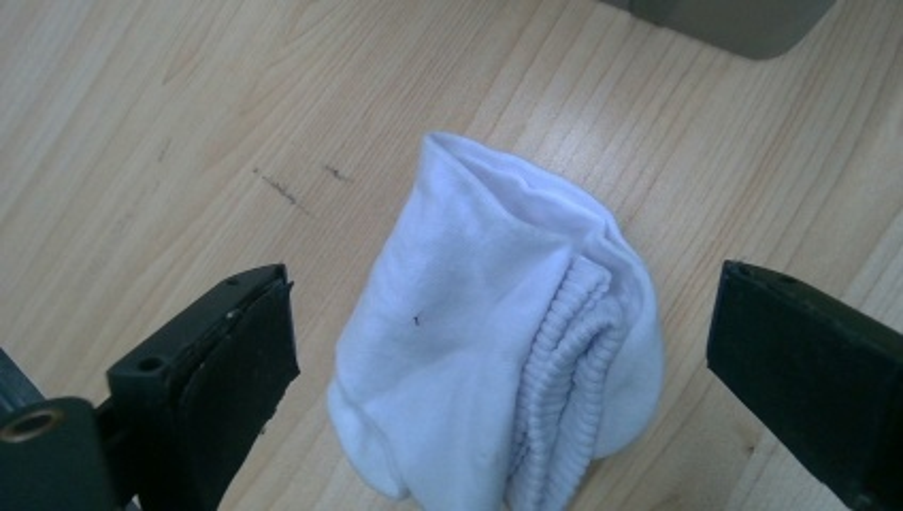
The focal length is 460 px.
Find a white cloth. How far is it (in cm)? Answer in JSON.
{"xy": [497, 384], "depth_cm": 13.7}
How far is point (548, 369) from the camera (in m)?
0.131
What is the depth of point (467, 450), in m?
0.138
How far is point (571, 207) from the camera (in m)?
0.144
